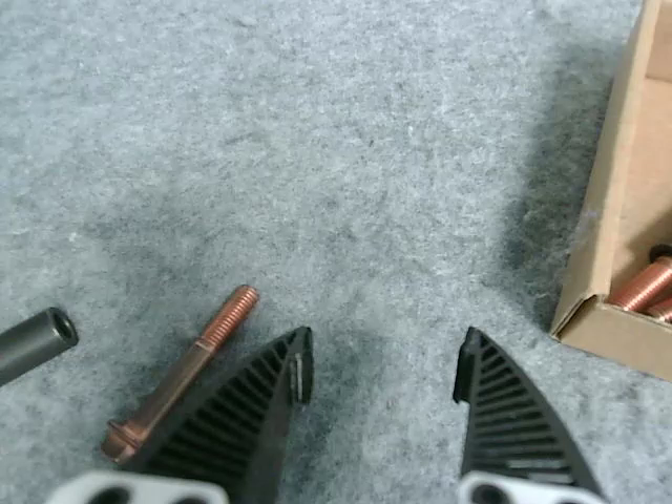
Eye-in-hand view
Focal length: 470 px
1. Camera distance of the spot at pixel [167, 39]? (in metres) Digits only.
0.27
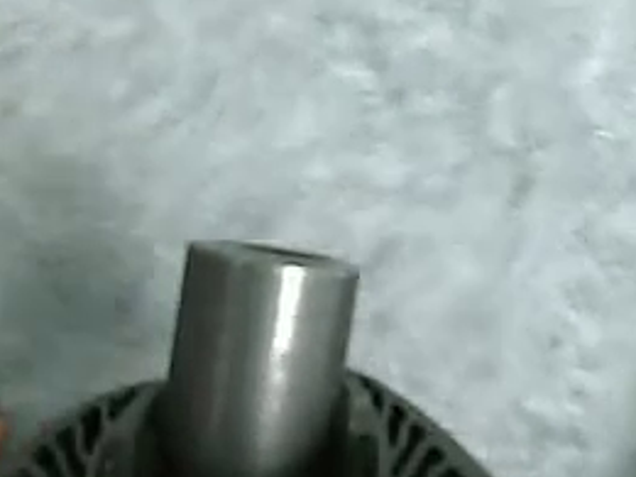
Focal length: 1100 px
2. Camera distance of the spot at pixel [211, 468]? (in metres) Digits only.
0.11
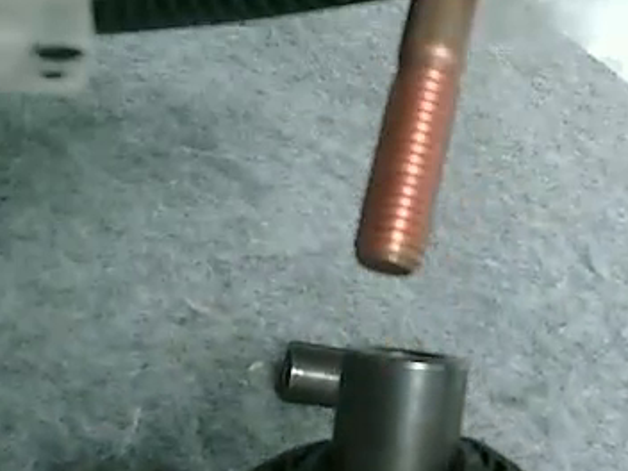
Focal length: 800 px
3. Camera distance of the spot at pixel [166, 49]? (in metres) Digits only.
0.32
